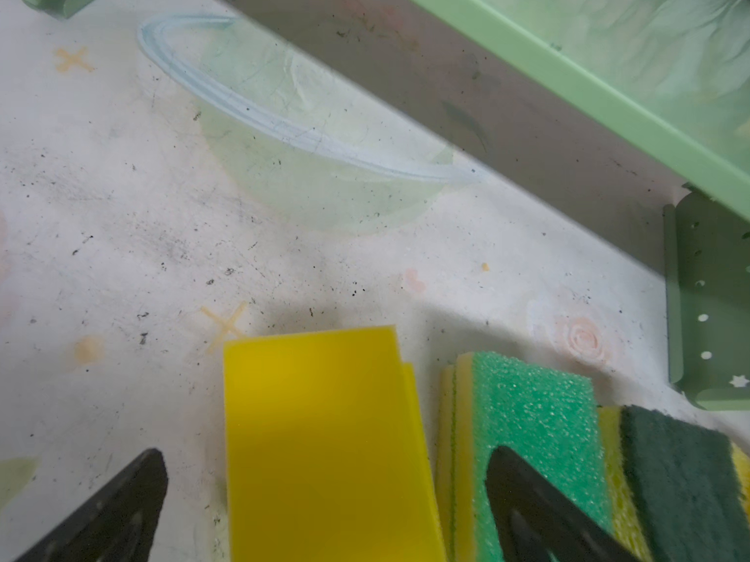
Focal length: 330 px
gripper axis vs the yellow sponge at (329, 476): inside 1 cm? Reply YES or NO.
NO

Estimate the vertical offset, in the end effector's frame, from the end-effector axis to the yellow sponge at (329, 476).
down: 2.6 cm

